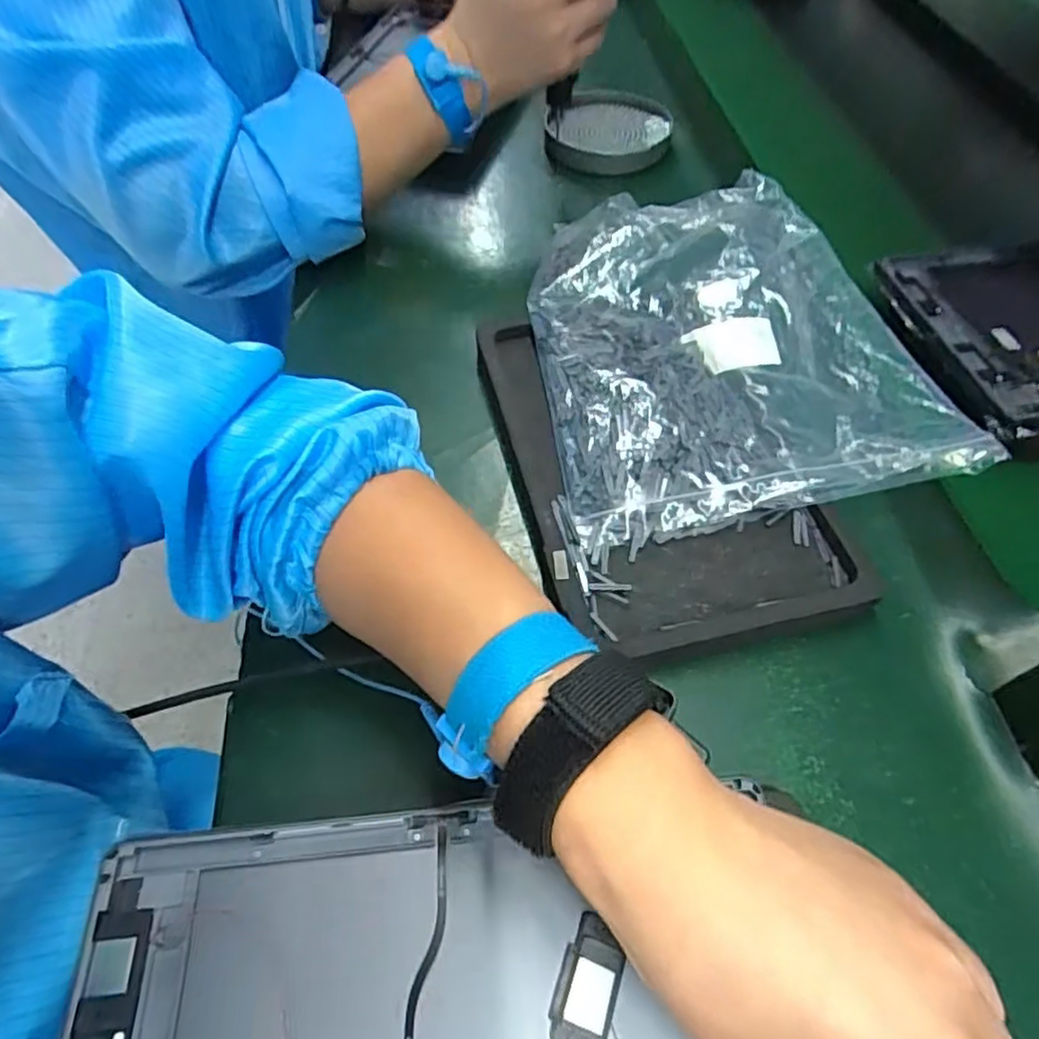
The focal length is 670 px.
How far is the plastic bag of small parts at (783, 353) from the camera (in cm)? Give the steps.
Edges: (579, 540), (1002, 446)
Real span ≈ 27.4 cm
Apparent span = √((1002 - 579)² + (540 - 446)²) = 433 px
Distance from the camera = focal length · real span / apparent span = 670 · 27.4 / 433 = 42.4 cm
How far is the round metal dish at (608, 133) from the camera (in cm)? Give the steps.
Edges: (544, 133), (672, 133)
Real span ≈ 11.7 cm
Apparent span = 672 - 544 = 128 px
Distance from the camera = focal length · real span / apparent span = 670 · 11.7 / 128 = 61.2 cm
